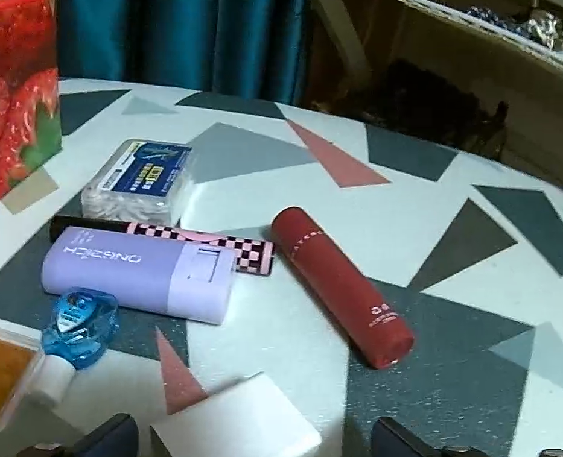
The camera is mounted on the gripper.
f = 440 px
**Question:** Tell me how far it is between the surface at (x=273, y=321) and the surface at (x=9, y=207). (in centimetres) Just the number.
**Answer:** 19.3

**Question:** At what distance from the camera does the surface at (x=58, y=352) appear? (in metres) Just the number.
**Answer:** 0.165

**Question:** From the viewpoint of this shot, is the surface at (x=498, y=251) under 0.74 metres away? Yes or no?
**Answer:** yes

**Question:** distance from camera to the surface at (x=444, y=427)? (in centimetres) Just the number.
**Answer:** 17.8

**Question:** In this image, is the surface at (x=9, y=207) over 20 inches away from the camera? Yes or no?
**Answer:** no

